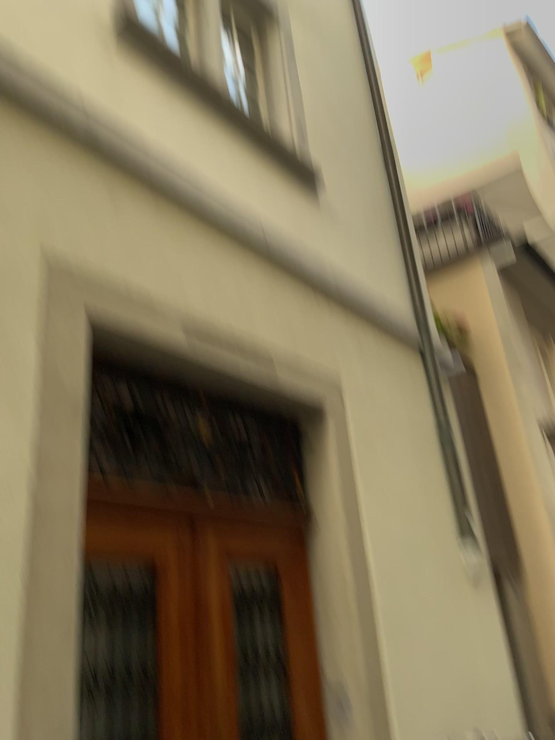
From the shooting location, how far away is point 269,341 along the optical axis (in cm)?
328

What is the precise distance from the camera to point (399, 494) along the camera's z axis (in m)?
3.95

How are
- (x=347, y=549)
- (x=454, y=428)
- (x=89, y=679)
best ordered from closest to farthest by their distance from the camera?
1. (x=89, y=679)
2. (x=347, y=549)
3. (x=454, y=428)

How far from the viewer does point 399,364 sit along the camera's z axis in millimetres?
4609

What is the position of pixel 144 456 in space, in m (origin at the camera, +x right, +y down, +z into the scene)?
(-0.58, 0.38, 2.66)

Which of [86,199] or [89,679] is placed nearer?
[89,679]

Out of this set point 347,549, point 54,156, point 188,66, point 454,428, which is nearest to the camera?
point 54,156

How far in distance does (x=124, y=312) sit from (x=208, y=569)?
4.04 feet

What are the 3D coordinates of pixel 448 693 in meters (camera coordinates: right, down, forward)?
(1.00, 1.93, 3.66)

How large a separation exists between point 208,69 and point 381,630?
3.57 m

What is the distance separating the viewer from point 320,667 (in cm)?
317

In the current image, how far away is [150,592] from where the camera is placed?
2596 millimetres

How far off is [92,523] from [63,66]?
1956mm

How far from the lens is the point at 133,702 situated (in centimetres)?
237

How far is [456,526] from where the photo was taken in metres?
4.45

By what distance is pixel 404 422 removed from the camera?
14.3 feet

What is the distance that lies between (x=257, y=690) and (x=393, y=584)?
101 centimetres

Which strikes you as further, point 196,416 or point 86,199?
point 196,416

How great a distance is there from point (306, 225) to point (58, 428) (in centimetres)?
249

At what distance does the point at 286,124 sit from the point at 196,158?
1.52m

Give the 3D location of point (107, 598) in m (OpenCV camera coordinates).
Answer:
(-0.68, 0.91, 2.44)

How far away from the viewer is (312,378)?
352 cm
